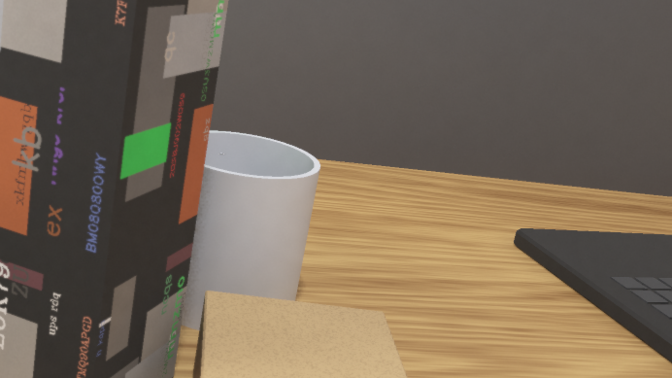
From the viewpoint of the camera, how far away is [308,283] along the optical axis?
1.618 ft

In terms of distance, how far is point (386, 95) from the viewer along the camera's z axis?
0.83m

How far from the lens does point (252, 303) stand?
1.198ft

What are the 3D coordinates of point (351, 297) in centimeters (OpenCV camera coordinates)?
(0.8, 5.9, 48.5)

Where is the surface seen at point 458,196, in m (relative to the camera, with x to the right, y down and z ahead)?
(0.097, 0.006, 0.710)

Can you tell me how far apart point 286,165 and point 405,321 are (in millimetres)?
103

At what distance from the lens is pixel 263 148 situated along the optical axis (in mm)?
462

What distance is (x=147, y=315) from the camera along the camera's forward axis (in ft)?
1.08

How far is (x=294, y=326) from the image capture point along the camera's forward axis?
0.35 m

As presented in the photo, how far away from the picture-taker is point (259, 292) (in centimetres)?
41.6

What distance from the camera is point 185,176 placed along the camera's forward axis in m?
0.33
